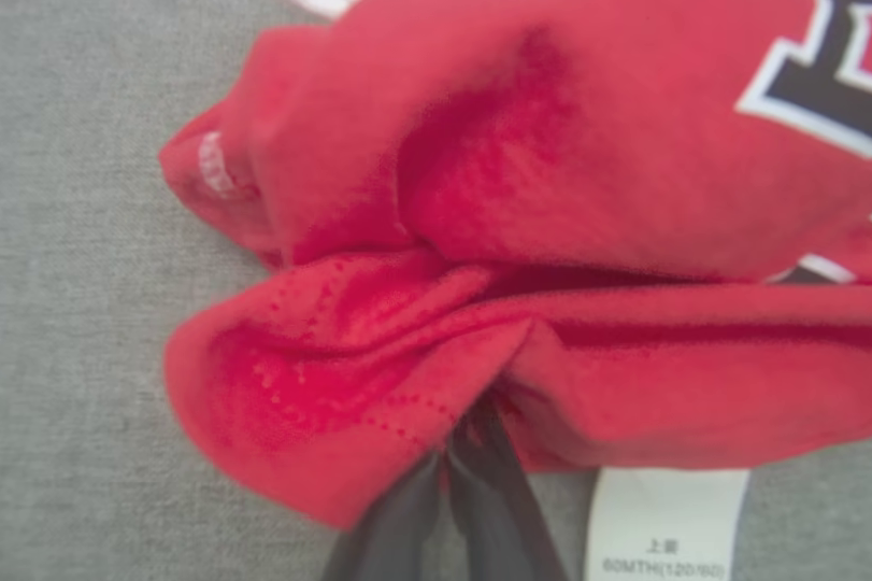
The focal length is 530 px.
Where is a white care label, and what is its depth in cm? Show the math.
Location: (663, 510)
Edge pixels: (587, 546), (734, 548)
Apparent size = √((734 - 587)² + (548 - 546)²) = 147 px
Actual size ≈ 2.8 cm
Distance from the camera = focal length · actual size / apparent size = 530 · 2.8 / 147 = 10.1 cm
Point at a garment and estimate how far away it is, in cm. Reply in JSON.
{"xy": [692, 185], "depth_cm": 6.8}
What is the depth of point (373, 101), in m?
0.062
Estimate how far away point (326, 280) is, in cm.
7.6
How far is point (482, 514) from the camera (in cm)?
7.0
